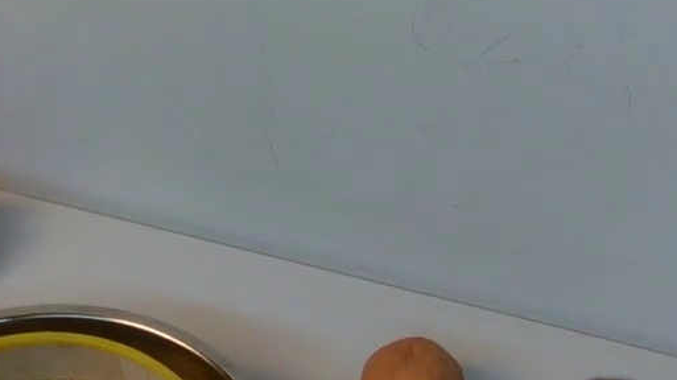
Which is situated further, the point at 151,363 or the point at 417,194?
the point at 417,194

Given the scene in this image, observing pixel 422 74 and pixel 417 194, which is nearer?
pixel 422 74

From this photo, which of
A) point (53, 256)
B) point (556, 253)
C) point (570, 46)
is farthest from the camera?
point (53, 256)

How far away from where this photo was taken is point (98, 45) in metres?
0.72

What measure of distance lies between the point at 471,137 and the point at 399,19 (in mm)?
84

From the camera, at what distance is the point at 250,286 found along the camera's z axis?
2.557ft

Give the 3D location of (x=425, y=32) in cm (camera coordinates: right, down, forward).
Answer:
(4.6, -8.4, 63.0)

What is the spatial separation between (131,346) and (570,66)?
0.27 meters

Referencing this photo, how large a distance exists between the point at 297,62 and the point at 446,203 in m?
0.12

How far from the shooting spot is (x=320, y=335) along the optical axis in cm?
74.8

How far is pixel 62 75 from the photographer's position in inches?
29.58

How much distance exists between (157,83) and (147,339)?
0.535 ft

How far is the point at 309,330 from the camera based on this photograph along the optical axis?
750 millimetres

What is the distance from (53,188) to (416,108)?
29.3cm

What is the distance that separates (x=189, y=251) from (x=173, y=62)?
14.8 cm

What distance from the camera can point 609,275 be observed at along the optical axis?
0.71 m

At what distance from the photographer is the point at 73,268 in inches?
31.31

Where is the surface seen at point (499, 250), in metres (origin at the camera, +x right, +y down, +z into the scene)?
(0.098, 0.037, 0.725)

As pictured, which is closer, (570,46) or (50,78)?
(570,46)

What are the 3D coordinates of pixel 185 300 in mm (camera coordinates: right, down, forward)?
(-97, 70, 772)

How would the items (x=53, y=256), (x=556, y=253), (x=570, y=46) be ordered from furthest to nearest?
(x=53, y=256) > (x=556, y=253) > (x=570, y=46)

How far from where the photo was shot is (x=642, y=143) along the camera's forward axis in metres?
0.63

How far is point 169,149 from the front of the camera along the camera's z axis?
0.77m
